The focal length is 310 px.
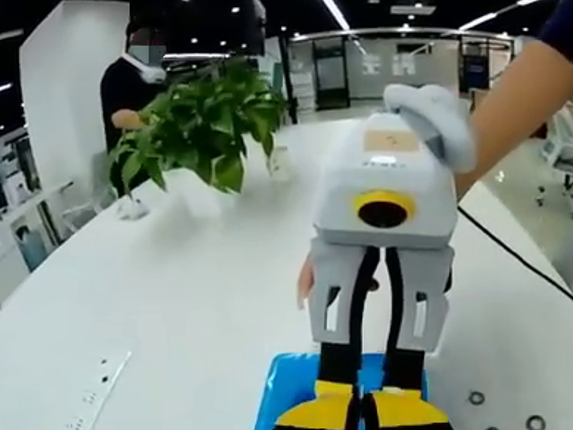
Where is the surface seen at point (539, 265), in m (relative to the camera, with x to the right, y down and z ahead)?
(0.350, 0.063, 0.323)

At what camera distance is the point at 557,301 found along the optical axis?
0.847ft

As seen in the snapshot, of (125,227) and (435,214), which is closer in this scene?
(435,214)

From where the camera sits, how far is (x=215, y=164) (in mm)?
592

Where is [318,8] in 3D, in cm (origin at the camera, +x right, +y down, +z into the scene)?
(33.4, -362.9, 454.0)

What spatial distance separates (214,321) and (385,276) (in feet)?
0.756

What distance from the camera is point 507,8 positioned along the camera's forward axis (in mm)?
3390

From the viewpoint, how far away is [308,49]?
5.587m

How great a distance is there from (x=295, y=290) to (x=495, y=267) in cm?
27.9

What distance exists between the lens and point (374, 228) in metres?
0.150

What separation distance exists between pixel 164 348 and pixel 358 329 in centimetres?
28.2

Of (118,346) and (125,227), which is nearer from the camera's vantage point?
(118,346)

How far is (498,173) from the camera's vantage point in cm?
262.6

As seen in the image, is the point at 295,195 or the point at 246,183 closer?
the point at 295,195

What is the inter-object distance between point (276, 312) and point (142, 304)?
0.750ft

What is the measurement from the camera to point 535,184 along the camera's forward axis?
2.214 meters

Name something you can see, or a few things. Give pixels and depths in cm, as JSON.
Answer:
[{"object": "potted plant", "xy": [199, 120], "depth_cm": 53.4}]

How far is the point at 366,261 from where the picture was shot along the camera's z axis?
175mm
